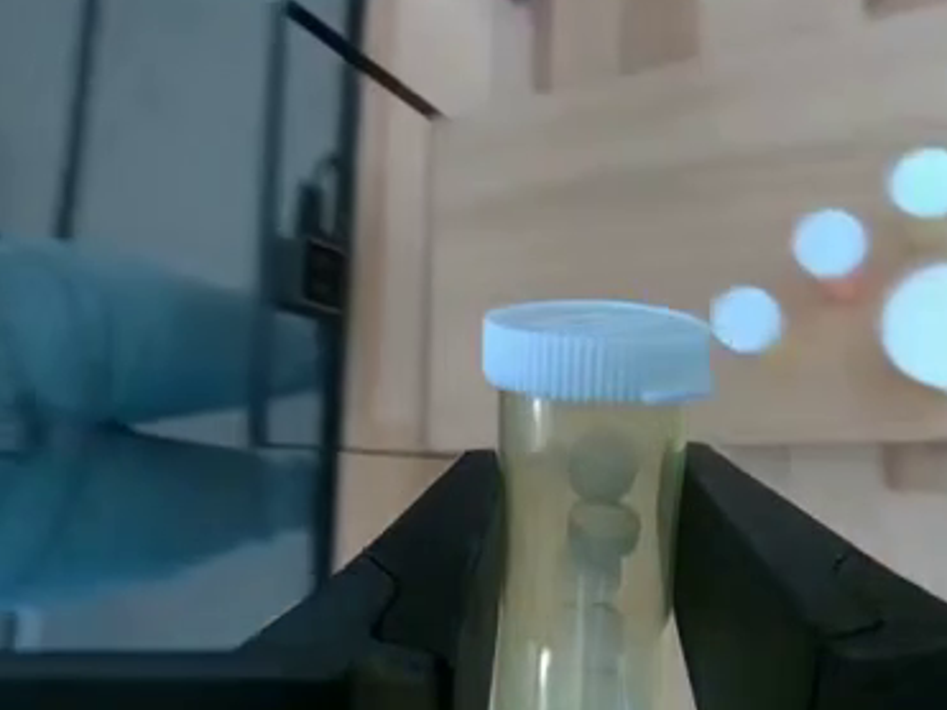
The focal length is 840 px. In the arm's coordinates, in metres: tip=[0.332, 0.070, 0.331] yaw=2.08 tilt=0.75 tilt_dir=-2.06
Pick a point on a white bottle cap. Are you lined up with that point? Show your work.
White bottle cap: at (573, 351)
Where the gripper would land if it went straight down: (568, 484)
Error right in the picture ≈ 0.009 m
Error up in the picture ≈ 0.013 m
Picture right, in the arm's axes = (cos(yaw), sin(yaw)) = (cos(2.08), sin(2.08)) = (-0.487, 0.873)
Picture up, in the arm's axes = (-sin(yaw), cos(yaw)) = (-0.873, -0.487)
Move = error right × picture right + error up × picture up = 0.009 × (-0.487, 0.873) + 0.013 × (-0.873, -0.487) = (-0.016, 0.002) m
Goal = tip + move = (0.332, 0.070) + (-0.016, 0.002) = (0.316, 0.072) m
Distance to move = √((-0.016)² + 0.002²) = 0.016 m
Lined up (within 0.02 m)? 0.016 < 0.02, so yes
